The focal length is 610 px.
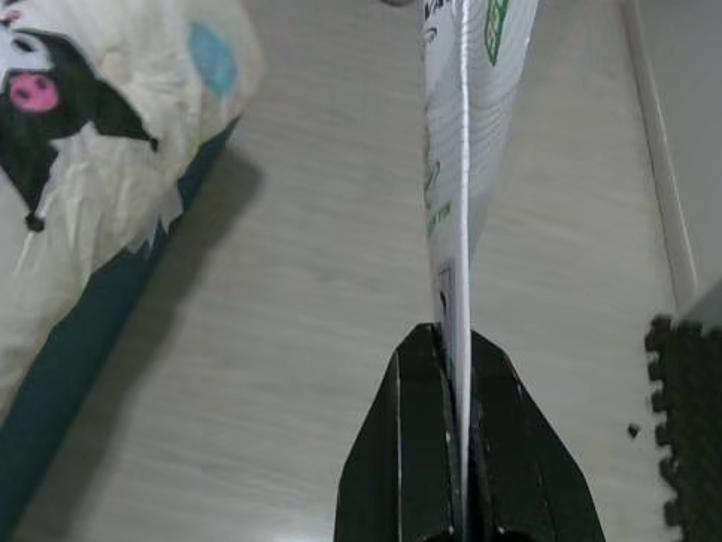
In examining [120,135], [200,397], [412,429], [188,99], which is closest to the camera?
[412,429]

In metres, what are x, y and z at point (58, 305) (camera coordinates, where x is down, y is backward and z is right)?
(0.030, -0.535, -0.260)

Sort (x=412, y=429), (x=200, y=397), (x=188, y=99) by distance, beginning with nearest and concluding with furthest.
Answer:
(x=412, y=429) < (x=188, y=99) < (x=200, y=397)

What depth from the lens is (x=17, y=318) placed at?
496mm

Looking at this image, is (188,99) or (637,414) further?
(637,414)

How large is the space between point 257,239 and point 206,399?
0.272m

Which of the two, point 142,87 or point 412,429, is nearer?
point 412,429

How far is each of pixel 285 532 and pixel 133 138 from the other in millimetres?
510

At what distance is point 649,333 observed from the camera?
0.937 metres

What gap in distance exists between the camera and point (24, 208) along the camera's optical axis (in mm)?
513

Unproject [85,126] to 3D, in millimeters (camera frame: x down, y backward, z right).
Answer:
(-137, -584, -260)

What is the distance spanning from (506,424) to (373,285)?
34.75 inches

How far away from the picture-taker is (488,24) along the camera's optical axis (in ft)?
0.345

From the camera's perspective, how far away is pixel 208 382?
2.831 ft

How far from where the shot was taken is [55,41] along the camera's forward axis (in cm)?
59.4

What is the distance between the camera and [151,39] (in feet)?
2.251

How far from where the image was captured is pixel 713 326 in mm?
938

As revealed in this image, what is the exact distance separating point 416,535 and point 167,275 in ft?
3.018

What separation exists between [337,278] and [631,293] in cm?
49.3

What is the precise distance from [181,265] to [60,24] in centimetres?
41.1

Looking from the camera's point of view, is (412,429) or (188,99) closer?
(412,429)

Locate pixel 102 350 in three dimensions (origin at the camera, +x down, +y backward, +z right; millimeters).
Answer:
(108, -845, -353)

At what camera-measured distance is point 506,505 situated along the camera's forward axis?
0.068 m
